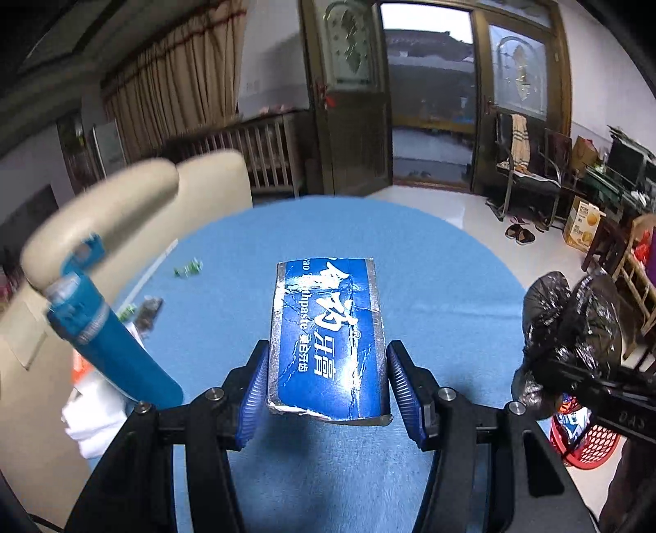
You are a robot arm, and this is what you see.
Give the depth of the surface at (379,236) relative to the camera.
0.539 metres
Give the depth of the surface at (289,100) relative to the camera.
2.107 metres
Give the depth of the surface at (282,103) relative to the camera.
2.140 metres
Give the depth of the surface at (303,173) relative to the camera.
2.112 metres
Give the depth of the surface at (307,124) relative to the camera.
1.885 metres
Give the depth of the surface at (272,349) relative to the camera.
0.110 metres
